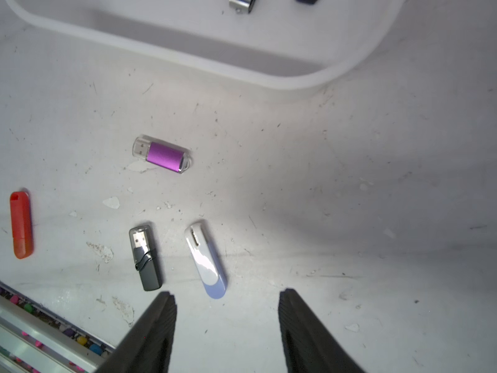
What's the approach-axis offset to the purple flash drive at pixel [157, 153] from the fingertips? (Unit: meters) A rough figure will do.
0.11 m

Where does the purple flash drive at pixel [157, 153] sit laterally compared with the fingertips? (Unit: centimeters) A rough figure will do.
left: 6 cm

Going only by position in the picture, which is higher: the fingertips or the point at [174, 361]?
the fingertips

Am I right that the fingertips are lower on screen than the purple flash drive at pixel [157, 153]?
yes

